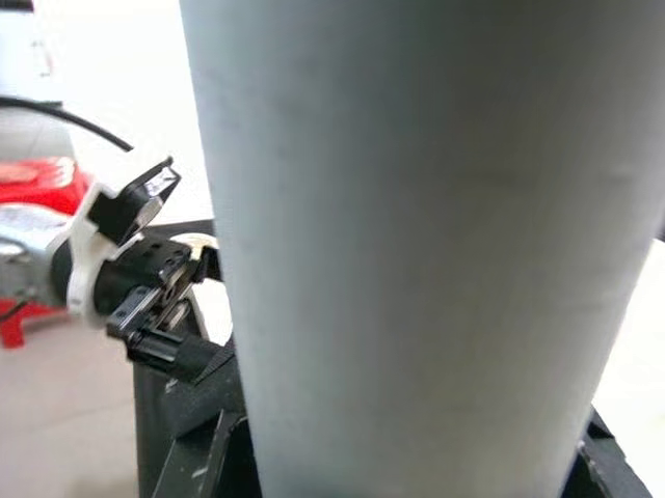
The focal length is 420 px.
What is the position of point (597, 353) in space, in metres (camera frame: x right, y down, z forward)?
(0.032, 0.013, 0.051)

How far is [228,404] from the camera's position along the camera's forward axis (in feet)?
0.220

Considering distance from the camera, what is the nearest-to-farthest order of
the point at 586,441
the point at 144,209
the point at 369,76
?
1. the point at 369,76
2. the point at 586,441
3. the point at 144,209

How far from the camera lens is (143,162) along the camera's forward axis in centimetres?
20.7

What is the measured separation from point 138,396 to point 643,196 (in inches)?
11.87

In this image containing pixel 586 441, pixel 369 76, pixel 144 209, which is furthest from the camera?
pixel 144 209

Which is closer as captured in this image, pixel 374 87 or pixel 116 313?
pixel 374 87

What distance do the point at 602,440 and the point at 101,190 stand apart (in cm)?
20.6

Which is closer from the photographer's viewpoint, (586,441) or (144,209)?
(586,441)

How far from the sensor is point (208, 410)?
2.62 inches

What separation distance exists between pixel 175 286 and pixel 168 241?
0.030m

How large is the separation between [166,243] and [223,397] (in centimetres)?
21.5

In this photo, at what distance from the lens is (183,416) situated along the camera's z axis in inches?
2.64

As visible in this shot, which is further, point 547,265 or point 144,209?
point 144,209

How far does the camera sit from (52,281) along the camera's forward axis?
9.71 inches

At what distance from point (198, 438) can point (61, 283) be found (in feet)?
0.769

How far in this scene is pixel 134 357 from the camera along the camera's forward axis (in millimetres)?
228

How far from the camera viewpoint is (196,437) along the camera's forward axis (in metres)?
0.064

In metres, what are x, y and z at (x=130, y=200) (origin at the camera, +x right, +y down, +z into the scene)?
(-0.097, -0.021, 0.198)

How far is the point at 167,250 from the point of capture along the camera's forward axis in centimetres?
25.9

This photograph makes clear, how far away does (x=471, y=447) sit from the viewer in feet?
0.174

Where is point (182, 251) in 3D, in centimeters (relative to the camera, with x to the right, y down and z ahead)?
(-9.6, 0.4, 26.4)
